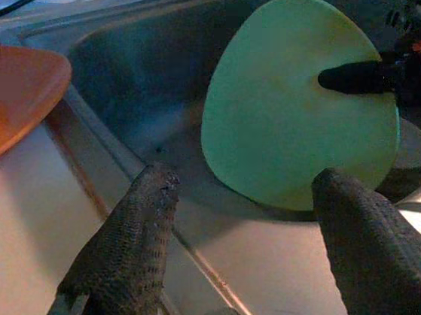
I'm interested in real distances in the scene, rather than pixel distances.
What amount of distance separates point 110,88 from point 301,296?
12.15 inches

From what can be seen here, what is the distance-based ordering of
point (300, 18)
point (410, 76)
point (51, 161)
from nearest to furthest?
point (51, 161)
point (410, 76)
point (300, 18)

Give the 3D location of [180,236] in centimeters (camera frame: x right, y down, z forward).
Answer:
(-1.5, 3.8, 14.8)

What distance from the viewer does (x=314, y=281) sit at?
13.1cm

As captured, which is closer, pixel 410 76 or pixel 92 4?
pixel 410 76

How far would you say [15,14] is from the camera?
35.7 centimetres

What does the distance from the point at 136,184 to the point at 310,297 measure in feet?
0.297

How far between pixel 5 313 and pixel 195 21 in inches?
15.31

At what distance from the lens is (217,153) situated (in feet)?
1.317

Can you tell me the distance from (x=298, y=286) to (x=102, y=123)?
0.163m

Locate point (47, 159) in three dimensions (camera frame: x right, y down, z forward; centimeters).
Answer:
(-9.9, 0.1, 18.7)

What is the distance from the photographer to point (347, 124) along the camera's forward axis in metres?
0.291

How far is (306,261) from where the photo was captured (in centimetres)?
13.8

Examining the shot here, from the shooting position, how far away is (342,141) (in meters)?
0.297

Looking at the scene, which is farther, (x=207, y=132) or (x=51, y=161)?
(x=207, y=132)

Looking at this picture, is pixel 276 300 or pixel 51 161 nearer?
pixel 276 300

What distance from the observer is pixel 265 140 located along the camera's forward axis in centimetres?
35.4

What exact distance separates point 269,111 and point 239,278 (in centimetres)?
24.3

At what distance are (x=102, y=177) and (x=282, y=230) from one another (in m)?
0.104

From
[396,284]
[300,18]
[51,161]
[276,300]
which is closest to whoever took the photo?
[396,284]

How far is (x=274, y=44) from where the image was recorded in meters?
0.326

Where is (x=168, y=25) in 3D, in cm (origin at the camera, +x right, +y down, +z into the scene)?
(-5.4, -16.8, 39.3)

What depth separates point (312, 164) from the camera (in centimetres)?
31.9
